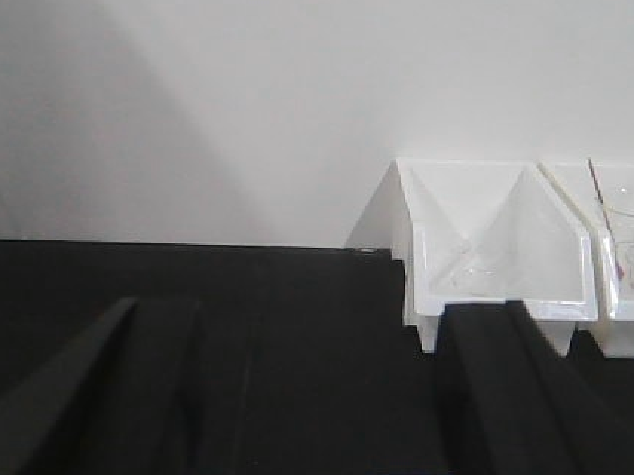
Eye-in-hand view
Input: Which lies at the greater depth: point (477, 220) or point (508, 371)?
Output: point (477, 220)
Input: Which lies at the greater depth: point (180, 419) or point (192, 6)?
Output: point (192, 6)
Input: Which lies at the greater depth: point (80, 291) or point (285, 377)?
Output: point (80, 291)
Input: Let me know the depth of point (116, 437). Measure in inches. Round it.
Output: 3 in
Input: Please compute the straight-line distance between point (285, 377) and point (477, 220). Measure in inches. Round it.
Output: 13 in
